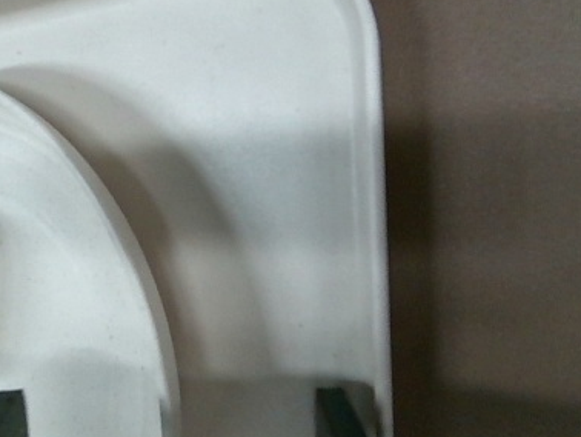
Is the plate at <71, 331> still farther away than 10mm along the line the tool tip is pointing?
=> Yes
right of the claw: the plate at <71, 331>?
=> No
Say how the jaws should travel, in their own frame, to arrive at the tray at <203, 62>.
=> 9mm to the right, then 94mm up, then 5mm forward
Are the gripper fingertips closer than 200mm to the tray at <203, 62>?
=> Yes
